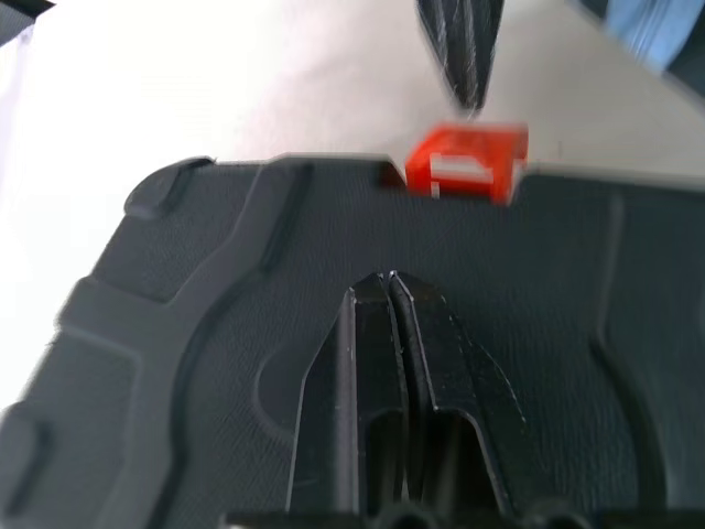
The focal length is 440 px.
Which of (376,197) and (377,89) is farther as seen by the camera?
(377,89)

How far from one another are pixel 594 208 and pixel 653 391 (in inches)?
1.75

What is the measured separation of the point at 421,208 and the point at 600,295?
4.9 cm

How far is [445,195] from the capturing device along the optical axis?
123 millimetres

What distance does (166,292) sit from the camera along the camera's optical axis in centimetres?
13.1

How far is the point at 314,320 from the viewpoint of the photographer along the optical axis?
109mm

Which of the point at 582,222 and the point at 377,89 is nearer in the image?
the point at 582,222

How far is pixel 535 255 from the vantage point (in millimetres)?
105

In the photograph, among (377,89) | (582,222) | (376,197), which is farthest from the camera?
(377,89)

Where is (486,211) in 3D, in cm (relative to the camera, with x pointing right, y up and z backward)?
(3.6, 1.5, -11.5)

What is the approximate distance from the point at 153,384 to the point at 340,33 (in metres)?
0.21

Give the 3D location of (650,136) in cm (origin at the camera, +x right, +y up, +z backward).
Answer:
(10.5, 4.6, -15.2)

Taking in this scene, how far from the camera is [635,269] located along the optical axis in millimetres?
96

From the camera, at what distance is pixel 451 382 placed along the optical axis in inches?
2.49

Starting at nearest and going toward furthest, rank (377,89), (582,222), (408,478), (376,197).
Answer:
1. (408,478)
2. (582,222)
3. (376,197)
4. (377,89)

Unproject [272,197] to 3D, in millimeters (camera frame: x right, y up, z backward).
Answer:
(-25, 21, -136)

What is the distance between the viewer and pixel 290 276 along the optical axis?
120mm

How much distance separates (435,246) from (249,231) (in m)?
0.06

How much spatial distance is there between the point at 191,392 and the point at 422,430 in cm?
7.0

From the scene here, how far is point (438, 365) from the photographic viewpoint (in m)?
0.07

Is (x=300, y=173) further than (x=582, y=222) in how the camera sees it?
Yes

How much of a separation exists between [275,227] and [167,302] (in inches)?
1.53

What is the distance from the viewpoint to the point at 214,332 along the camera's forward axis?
0.384 feet
